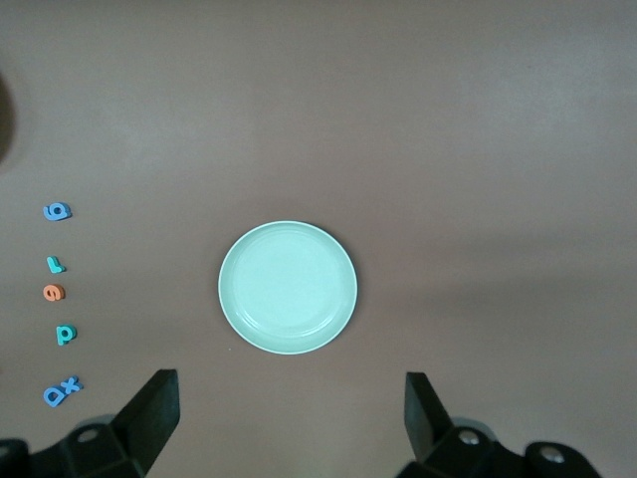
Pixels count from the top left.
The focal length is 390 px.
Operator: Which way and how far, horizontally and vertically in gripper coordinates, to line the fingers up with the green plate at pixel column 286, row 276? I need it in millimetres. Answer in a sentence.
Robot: The alignment correction needed for the green plate at pixel column 286, row 276 in the end effector's frame is 37 millimetres to the left and 40 millimetres down.
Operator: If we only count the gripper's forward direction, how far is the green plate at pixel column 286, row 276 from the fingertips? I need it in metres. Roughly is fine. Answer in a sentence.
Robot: Only counting the approach direction, the green plate at pixel column 286, row 276 is forward of the fingertip plane by 0.40 metres.
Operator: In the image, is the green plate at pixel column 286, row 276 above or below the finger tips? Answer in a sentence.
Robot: In the image, the green plate at pixel column 286, row 276 is above the finger tips.
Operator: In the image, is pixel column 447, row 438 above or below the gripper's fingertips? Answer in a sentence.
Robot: Pixel column 447, row 438 appears below the gripper's fingertips in the image.
